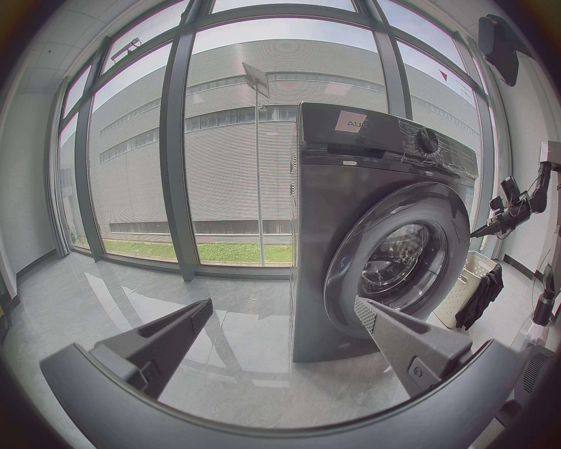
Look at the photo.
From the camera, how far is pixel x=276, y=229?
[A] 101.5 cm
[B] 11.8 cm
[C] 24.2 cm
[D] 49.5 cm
[A] 101.5 cm
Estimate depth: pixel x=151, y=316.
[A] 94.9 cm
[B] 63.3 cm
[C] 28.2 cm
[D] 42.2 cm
[B] 63.3 cm
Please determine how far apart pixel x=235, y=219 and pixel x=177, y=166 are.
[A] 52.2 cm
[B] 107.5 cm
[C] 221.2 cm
[A] 52.2 cm
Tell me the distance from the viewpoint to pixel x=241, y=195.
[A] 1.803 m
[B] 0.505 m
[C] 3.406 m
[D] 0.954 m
[D] 0.954 m
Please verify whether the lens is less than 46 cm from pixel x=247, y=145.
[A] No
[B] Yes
[A] No
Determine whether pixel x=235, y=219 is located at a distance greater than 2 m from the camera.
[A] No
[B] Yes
[A] No
